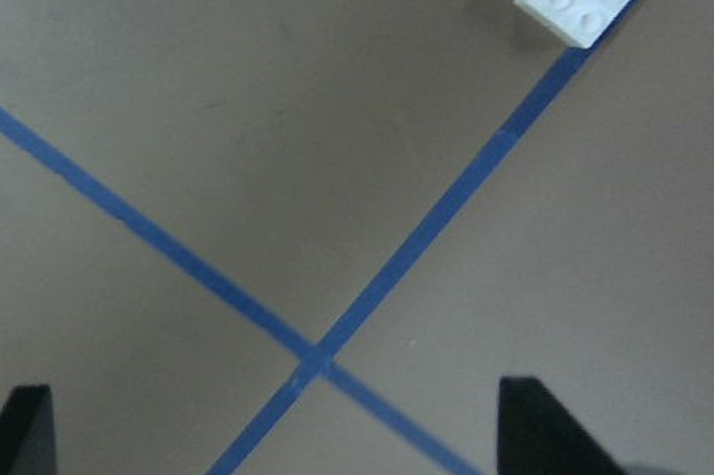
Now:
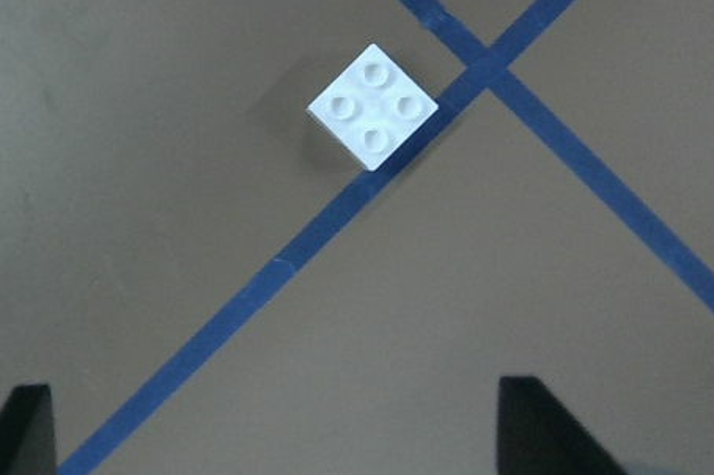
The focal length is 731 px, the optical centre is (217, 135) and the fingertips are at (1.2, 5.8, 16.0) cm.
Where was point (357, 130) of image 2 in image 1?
[572, 16]
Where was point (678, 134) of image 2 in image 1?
out of view
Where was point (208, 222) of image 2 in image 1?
[437, 110]
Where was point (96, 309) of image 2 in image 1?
[351, 195]
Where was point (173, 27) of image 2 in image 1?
out of view
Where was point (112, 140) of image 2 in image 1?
[344, 54]
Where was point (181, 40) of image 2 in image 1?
out of view
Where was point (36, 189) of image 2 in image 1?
[285, 106]
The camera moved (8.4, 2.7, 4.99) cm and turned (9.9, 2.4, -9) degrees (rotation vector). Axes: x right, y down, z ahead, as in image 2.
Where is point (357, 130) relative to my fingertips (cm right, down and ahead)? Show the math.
Match in image 1: (572, 16)
Lens distortion: small
Corrected for the turn = (572, 16) rotated by (-9.9, -2.4, 9) degrees = (537, 197)
Shift in x = 537 - 357 = 180 px
Pixels from centre = 537 - 217 = 320 px
Depth = (focal length · move right - pixels from centre · move ahead) / shift = (731 · 8.4 - 320 · 4.99) / 180 = (6140.4 - 1596.8) / 180 = 4543.6 / 180 = 25.2 cm
Right of the camera = (x - centre x) · depth / focal length = (357 - 217) · 25.2 / 731 = 4.8 cm
Down from the camera = (y - centre y) · depth / focal length = (130 - 135) · 25.2 / 731 = -0.2 cm
From the fingertips = (right, down, depth) - fingertips = (4.8, -0.2, 25.2) - (1.2, 5.8, 16.0) = (3.6, -6.0, 9.2) cm
Is that point where the fingertips would close? no
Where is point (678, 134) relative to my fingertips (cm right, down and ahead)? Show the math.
Match in image 1: out of view, so can't triangulate
Estimated depth ≈ 26.1 cm
Right of the camera = (x - centre x) · depth / focal length = (678 - 217) · 26.1 / 731 = 16.5 cm
Down from the camera = (y - centre y) · depth / focal length = (134 - 135) · 26.1 / 731 = 0.0 cm
From the fingertips = (right, down, depth) - fingertips = (16.5, 0.0, 26.1) - (1.2, 5.8, 16.0) = (15.3, -5.8, 10.1) cm
Is that point where the fingertips would close? no
